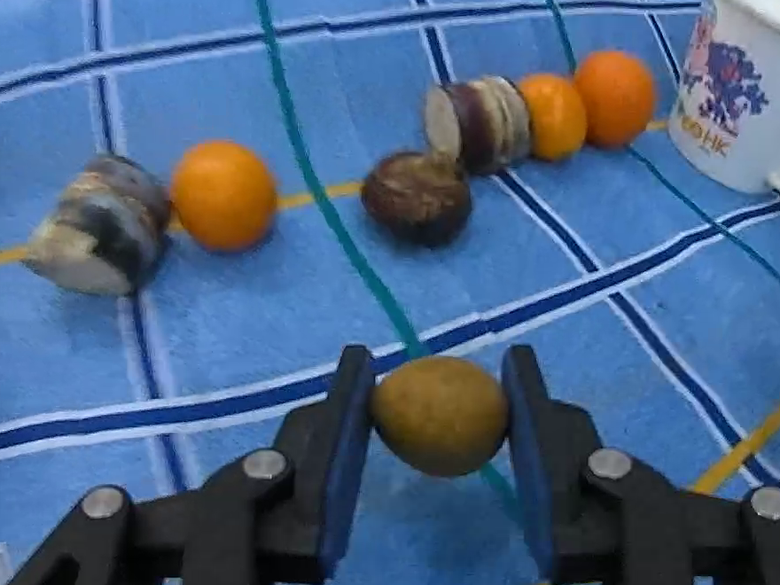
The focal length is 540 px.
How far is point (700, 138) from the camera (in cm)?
25.8
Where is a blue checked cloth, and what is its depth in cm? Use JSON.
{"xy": [652, 321], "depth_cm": 18.4}
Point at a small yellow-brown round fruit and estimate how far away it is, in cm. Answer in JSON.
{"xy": [440, 413], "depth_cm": 10.1}
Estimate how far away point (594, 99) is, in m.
0.243
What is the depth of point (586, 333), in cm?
17.7
